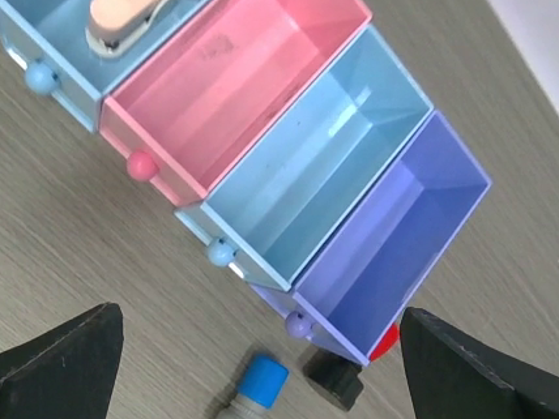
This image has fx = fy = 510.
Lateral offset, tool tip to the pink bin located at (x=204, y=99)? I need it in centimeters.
left by 4.4 cm

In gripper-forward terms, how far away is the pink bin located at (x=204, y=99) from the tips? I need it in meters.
roughly 0.234 m

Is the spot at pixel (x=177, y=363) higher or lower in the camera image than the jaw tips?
lower

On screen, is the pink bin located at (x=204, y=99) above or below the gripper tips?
above

